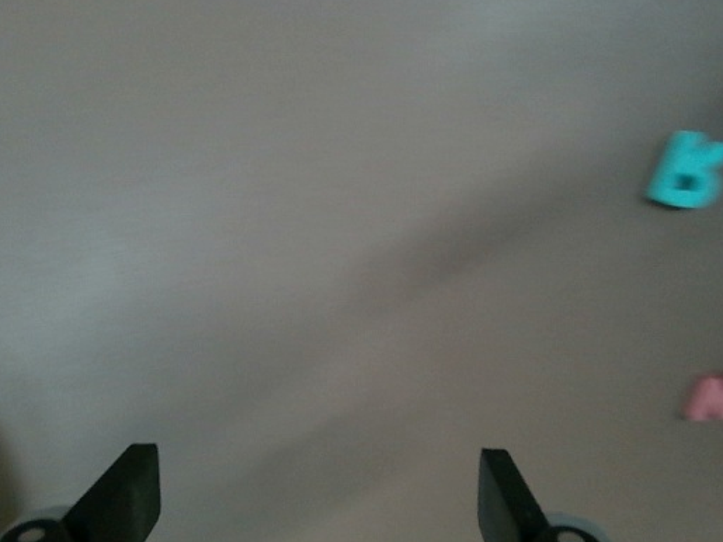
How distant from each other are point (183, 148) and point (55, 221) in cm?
8.0

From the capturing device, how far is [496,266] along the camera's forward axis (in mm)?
281

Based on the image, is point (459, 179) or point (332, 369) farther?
point (332, 369)

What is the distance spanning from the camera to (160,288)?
0.288 meters

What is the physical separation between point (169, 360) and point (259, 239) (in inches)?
3.34

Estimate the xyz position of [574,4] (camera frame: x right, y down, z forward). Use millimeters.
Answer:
(100, -125, 255)

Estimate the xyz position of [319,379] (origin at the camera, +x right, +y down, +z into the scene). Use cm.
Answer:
(-2.3, 5.9, 29.6)

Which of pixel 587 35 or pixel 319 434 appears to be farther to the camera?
pixel 319 434

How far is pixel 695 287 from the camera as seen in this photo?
0.920ft

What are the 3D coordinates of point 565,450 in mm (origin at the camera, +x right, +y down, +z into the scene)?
(112, 99, 300)

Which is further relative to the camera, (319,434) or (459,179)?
(319,434)

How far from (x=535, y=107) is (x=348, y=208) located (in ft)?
0.340

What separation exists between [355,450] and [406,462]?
1.15 inches

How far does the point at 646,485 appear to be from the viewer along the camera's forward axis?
0.995ft

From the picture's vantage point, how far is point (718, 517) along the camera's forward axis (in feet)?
1.003

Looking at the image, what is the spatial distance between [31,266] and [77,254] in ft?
0.089

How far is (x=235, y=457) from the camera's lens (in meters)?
0.307

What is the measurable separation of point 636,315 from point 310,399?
0.178 metres

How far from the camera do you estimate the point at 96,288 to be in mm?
289

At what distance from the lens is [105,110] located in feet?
0.888

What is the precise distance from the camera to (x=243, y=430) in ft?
0.995
